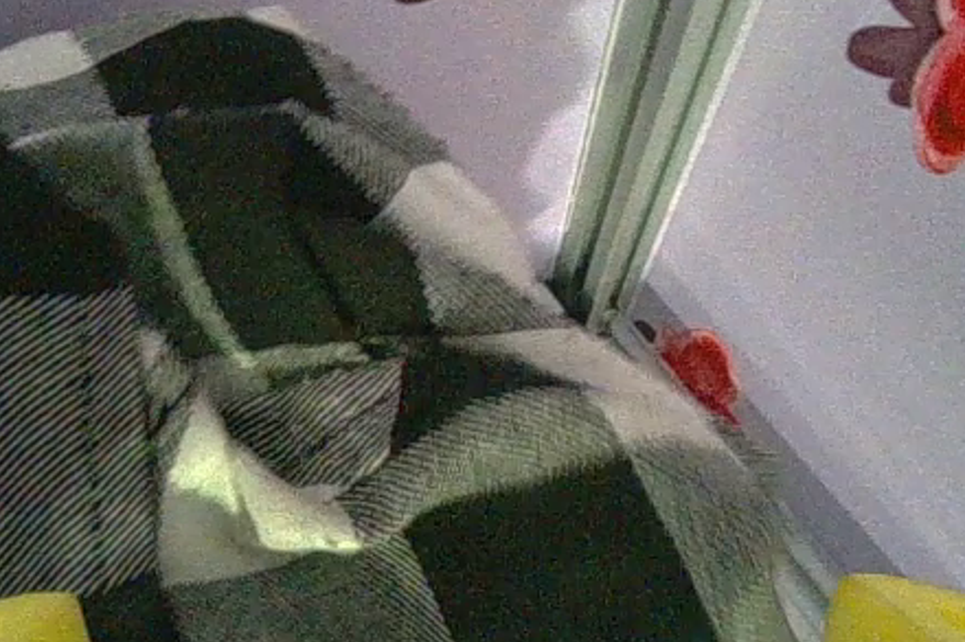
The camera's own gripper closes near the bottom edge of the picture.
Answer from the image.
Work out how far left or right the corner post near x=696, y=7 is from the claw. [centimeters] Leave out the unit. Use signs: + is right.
8.5
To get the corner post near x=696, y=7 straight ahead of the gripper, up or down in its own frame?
up
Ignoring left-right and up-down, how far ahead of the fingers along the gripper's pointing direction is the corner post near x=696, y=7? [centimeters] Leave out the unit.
23.4
